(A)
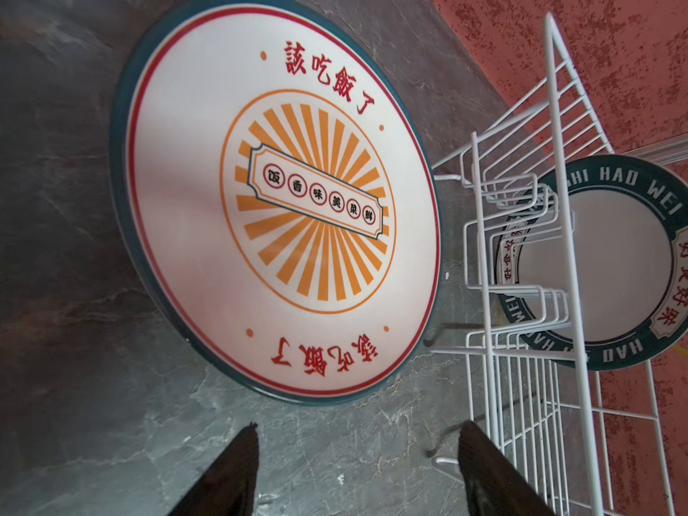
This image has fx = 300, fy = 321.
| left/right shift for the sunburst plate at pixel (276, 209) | left 1.6 in |
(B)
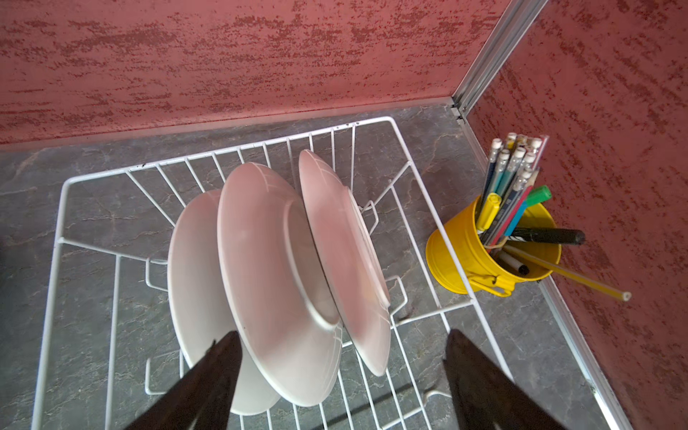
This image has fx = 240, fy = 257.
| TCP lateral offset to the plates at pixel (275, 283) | left 1.6 in |
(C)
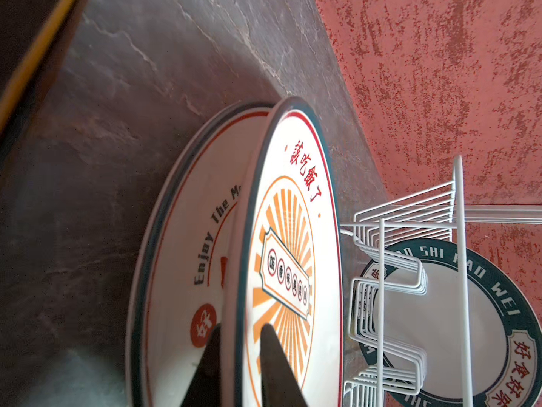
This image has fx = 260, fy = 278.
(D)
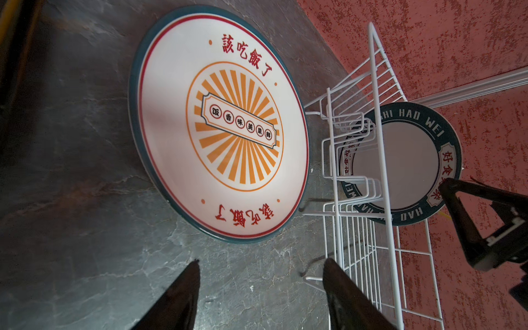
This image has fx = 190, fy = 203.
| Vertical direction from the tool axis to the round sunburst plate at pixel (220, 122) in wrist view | up |
